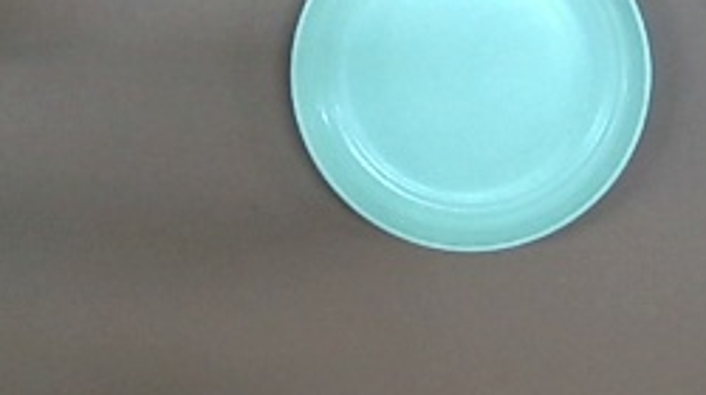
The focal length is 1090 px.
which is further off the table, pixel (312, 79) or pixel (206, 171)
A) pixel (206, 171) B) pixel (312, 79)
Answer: B
